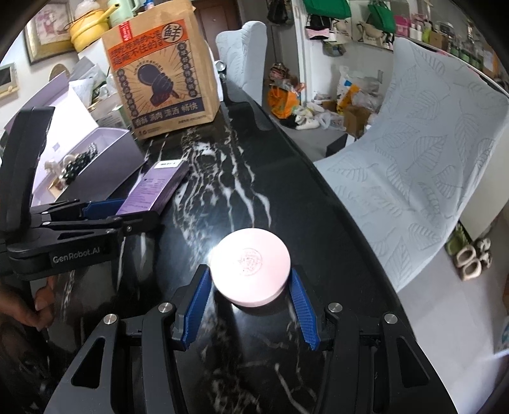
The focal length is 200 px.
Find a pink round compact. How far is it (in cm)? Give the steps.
Pixel: (250, 263)
Edges: (223, 294), (279, 238)
Size in pixels = √((279 − 223)² + (294 − 238)²) = 79 px
Actual size ≈ 4.9 cm
Depth = focal length × actual size ÷ size in pixels = 200 × 4.9 ÷ 79 = 12.4 cm
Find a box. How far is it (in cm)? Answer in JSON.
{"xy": [356, 115], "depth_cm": 131.0}
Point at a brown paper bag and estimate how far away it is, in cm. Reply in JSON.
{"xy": [172, 102], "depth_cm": 26.3}
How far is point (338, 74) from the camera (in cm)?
147.5
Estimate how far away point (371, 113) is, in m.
1.194
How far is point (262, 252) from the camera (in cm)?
11.9
